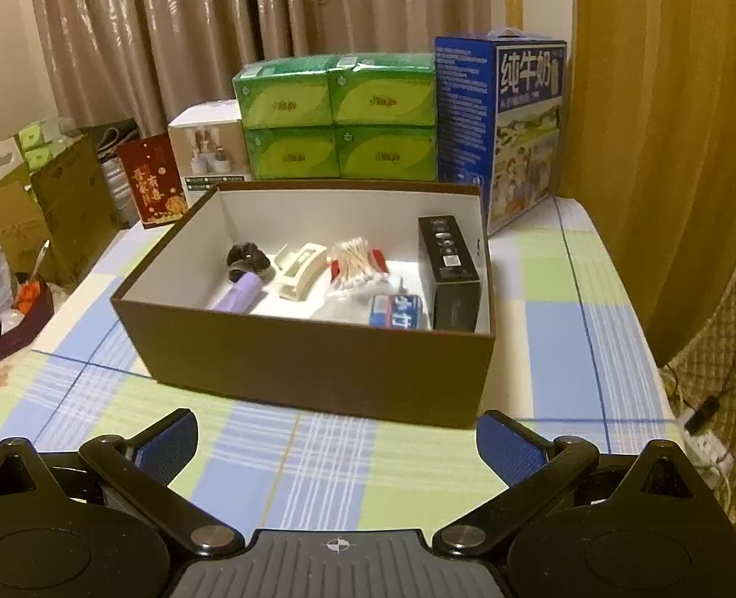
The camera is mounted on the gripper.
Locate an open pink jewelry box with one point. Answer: Not visible
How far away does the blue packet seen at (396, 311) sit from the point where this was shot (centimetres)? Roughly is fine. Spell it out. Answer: Forty-two centimetres
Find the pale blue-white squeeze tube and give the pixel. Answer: No pale blue-white squeeze tube in view
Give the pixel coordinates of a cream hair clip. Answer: (299, 270)
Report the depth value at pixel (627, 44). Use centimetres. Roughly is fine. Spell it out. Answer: Forty-nine centimetres
